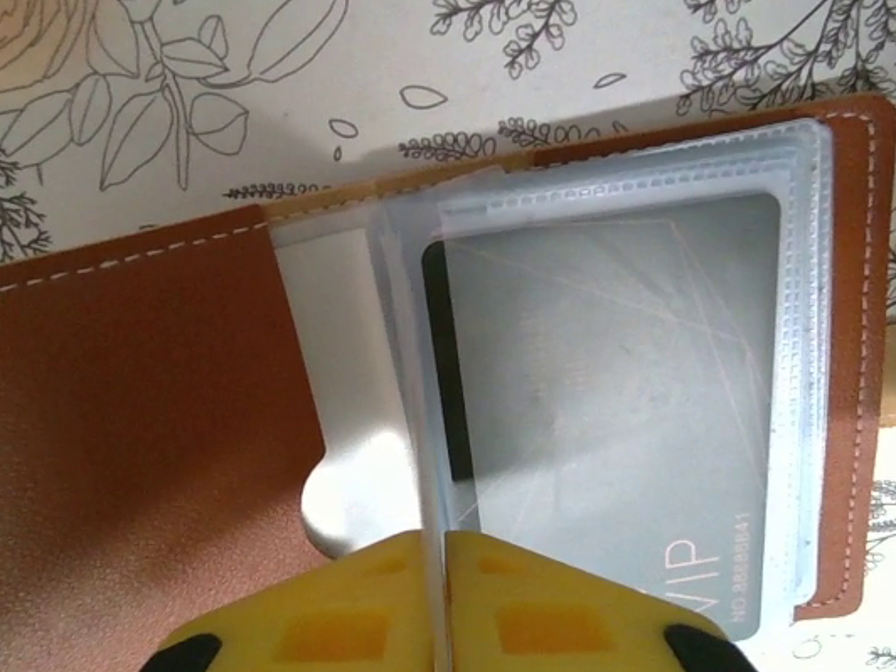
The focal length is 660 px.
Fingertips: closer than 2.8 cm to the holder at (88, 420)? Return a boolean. false
